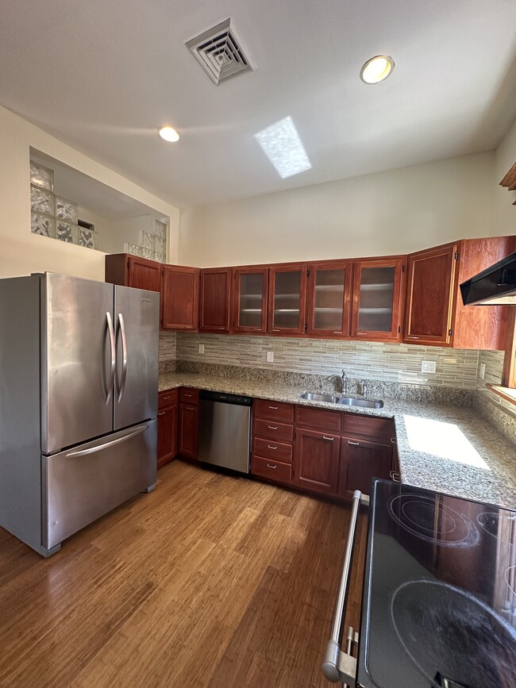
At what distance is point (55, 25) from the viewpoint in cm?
140

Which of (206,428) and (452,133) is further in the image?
(206,428)

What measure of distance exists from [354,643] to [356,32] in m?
2.37

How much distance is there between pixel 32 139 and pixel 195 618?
3.39 metres

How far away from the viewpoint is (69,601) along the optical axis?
154 centimetres

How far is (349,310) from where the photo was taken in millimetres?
2561

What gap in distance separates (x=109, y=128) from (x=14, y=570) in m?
3.08

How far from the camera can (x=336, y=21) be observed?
4.34ft

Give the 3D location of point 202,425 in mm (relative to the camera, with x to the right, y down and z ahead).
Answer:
(-577, 855, 2922)

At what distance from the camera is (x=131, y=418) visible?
7.47 ft

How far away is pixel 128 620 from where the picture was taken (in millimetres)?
1450

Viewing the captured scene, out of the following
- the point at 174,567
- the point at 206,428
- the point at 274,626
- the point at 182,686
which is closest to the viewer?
the point at 182,686

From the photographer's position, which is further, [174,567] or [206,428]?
[206,428]

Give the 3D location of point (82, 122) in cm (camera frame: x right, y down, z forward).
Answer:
(-130, -165, 208)

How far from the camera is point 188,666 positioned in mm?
1265

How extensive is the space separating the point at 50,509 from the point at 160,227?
10.3 feet

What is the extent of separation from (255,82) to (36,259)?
2.07 metres

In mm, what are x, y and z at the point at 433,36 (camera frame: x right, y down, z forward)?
(859, -1508, 1372)

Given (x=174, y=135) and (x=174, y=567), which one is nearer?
(x=174, y=567)

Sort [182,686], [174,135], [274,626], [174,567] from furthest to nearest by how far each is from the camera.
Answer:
[174,135] → [174,567] → [274,626] → [182,686]

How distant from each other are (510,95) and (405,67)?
0.75 meters

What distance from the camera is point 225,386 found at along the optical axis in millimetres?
2877

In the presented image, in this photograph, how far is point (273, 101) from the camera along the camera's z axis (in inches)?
71.5
